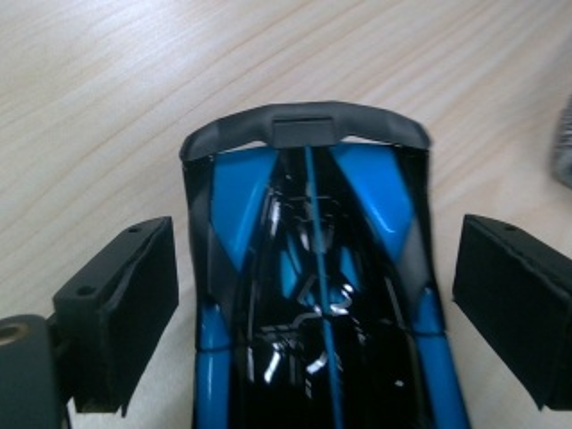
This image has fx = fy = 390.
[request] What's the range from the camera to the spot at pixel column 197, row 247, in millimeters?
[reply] 86 mm
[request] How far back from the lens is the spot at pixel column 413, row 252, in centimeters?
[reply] 9.2 cm
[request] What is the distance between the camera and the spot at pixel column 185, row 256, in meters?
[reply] 0.126 m
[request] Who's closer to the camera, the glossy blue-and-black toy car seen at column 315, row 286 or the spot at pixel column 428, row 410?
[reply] The spot at pixel column 428, row 410
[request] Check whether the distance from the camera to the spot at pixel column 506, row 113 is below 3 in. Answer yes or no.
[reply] No
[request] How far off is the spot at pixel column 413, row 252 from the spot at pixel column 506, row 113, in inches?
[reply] 3.9 in
